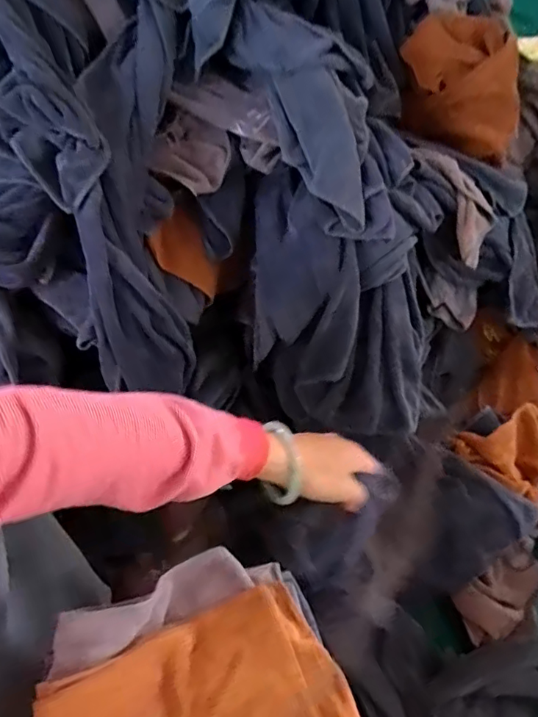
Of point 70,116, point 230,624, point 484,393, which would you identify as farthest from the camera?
point 484,393

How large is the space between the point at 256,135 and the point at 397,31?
257 mm

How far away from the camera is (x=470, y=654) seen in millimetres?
593

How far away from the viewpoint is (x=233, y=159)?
56.0 centimetres

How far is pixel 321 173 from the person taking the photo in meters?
0.530

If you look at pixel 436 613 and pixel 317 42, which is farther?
pixel 436 613

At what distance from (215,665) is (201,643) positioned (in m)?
0.017

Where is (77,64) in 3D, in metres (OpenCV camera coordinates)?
(-0.194, -0.299, 0.528)

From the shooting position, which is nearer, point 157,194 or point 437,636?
point 157,194

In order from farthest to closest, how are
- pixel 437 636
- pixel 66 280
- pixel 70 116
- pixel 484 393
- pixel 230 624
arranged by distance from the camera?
pixel 484 393
pixel 437 636
pixel 66 280
pixel 70 116
pixel 230 624

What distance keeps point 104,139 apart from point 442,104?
0.423 meters

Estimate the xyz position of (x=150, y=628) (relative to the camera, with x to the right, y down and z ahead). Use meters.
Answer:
(-0.077, 0.175, 0.344)

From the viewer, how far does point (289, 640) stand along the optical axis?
349mm

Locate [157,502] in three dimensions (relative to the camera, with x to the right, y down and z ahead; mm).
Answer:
(-78, 101, 368)

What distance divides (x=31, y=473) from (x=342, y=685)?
9.66 inches

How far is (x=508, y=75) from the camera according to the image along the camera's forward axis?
2.032 feet

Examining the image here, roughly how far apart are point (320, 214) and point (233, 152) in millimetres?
117

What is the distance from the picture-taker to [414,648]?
22.75 inches

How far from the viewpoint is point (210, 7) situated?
20.10 inches

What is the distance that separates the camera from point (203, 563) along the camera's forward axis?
1.272 feet

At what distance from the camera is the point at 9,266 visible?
483mm

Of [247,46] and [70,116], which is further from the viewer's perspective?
[247,46]

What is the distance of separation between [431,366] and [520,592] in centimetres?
28.6
